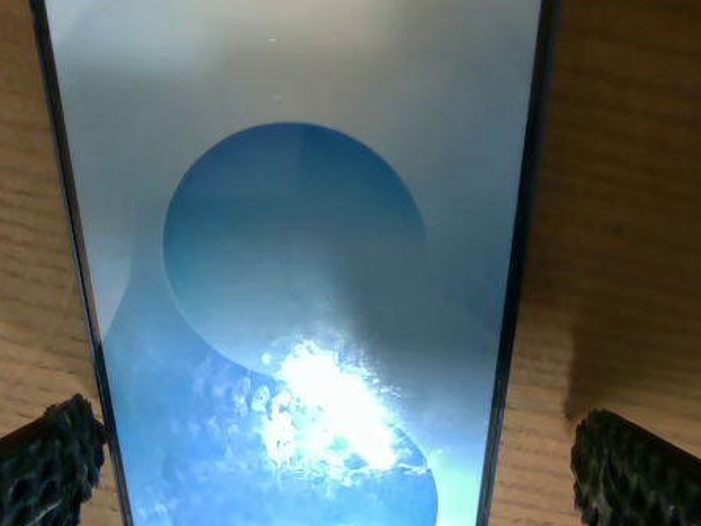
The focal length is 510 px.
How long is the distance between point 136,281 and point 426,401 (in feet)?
0.18

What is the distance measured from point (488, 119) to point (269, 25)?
0.118 ft

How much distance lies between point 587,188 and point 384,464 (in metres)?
0.06

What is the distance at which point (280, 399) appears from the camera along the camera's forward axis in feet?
0.31

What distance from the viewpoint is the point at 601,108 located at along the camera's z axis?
0.08 metres

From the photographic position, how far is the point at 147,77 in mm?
76

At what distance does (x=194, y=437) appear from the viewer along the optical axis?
0.316ft

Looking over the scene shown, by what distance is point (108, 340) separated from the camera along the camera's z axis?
0.09 m

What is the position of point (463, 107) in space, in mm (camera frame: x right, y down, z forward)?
(17, -24, 79)

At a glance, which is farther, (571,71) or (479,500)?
(479,500)

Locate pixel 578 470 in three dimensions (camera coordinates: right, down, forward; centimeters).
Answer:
(4.2, 3.8, 9.5)

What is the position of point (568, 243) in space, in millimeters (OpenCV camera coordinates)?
(39, -3, 91)

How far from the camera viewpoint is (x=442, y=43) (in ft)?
0.25

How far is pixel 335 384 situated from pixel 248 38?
0.195 feet

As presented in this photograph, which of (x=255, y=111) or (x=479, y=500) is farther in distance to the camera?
(x=479, y=500)

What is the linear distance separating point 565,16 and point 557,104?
0.01 m

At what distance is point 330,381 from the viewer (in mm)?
92

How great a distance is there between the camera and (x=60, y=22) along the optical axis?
73 millimetres

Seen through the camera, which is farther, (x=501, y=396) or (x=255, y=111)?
(x=501, y=396)

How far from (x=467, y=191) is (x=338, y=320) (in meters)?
0.03

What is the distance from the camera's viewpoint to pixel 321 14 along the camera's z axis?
0.07 m
